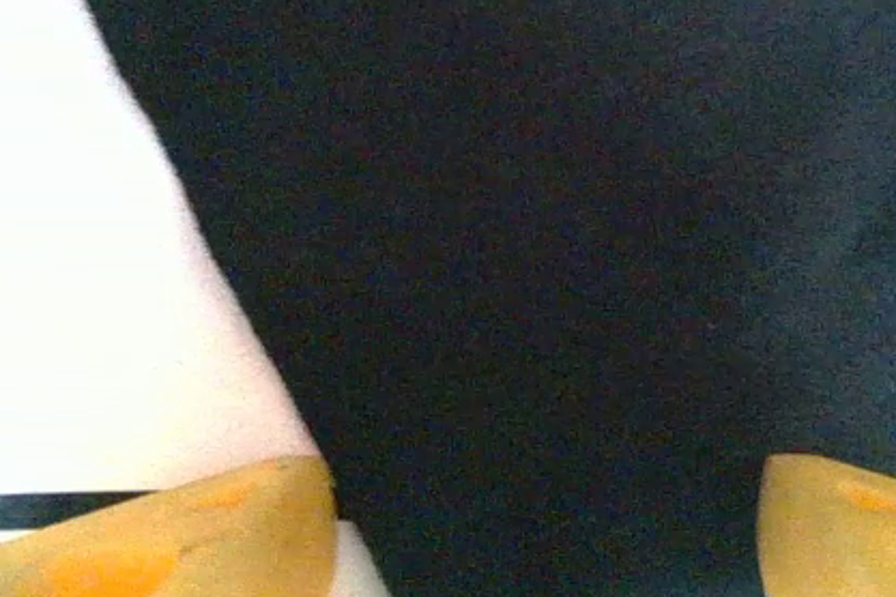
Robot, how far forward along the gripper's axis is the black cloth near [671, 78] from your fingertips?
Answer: 2.1 cm
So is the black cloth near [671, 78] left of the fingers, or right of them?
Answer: right
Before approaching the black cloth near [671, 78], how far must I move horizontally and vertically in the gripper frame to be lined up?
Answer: 1.4 cm to the right; 4.1 cm up
